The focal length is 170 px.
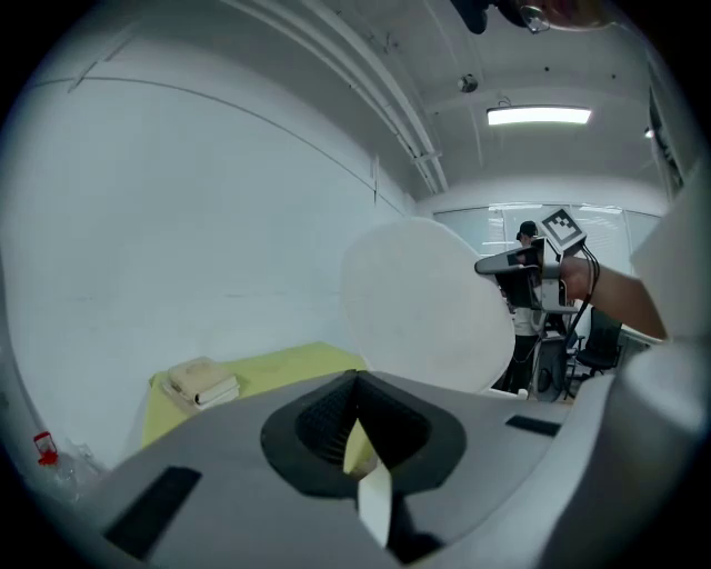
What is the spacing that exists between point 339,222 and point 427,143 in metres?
1.497

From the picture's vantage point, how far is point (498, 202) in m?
2.015

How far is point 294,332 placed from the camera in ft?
3.485

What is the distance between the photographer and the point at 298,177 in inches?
40.01

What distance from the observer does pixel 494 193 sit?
2.030m

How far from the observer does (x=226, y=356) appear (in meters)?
0.719

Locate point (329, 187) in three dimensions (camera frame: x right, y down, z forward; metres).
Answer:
(-0.215, -0.807, 1.244)

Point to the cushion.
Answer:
[421, 306]

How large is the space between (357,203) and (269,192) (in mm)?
877

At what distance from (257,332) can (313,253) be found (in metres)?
0.641

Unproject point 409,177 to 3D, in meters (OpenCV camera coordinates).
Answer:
(0.966, -1.969, 2.645)

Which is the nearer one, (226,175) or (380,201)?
(226,175)

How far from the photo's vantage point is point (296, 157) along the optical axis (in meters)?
0.980

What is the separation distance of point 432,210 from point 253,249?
9.467 feet

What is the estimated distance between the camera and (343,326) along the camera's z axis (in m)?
1.431

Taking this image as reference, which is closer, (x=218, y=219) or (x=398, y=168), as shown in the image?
(x=218, y=219)

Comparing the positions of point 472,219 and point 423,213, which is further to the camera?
point 423,213

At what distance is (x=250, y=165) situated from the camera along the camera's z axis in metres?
0.756
